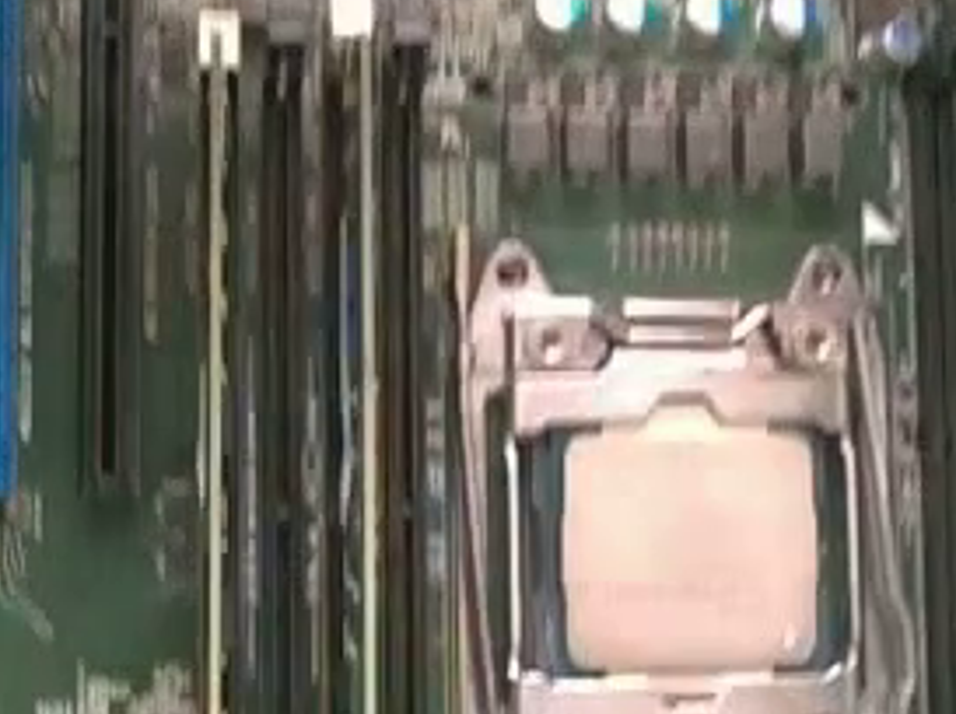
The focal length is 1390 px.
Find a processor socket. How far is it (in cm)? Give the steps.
Pixel: (691, 621)
Opposite edges: (464, 544), (895, 540)
Span in the image = sqrt((895 - 464)^2 + (544 - 540)^2) = 431 px
True span ≈ 7.4 cm
Distance = focal length * true span / span in the image = 1390 * 7.4 / 431 = 23.9 cm
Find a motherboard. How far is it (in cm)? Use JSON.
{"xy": [68, 337], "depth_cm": 23.1}
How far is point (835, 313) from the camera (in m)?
0.240
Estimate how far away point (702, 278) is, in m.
0.241
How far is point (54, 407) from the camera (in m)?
0.230
